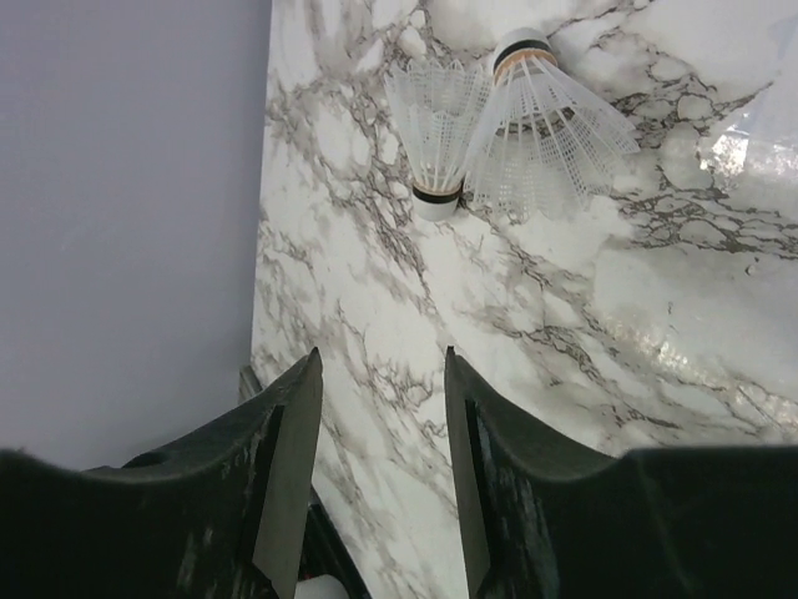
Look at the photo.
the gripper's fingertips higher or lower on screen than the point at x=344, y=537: higher
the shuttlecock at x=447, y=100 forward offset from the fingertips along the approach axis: 0.165 metres
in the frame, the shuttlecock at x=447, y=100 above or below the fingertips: above
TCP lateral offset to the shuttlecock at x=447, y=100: right by 0.031 metres
